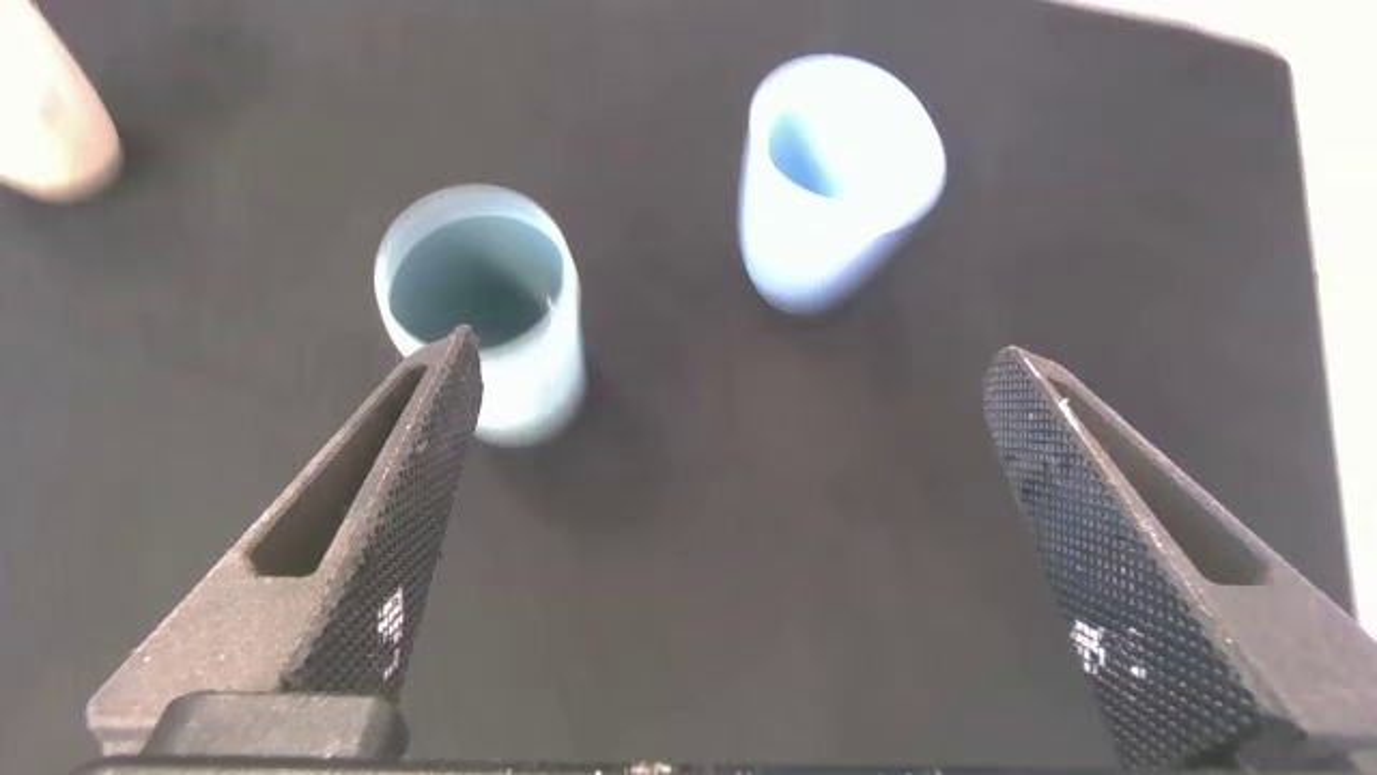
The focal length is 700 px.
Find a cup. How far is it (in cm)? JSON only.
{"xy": [476, 270], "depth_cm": 30.3}
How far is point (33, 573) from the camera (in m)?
0.299
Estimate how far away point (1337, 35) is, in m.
0.490
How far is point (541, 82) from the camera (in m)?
0.408
